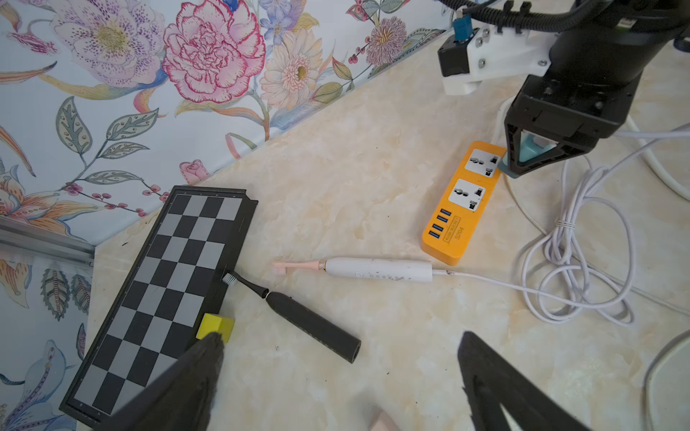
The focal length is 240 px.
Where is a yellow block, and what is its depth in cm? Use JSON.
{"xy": [214, 324], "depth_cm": 31.1}
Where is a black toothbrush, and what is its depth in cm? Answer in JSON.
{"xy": [295, 313], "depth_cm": 30.1}
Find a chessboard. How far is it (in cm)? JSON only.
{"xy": [173, 288], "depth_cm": 34.4}
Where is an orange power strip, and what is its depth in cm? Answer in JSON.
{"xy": [454, 222], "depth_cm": 28.9}
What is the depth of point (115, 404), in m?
0.29
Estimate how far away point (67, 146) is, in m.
0.36
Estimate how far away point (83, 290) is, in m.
0.48
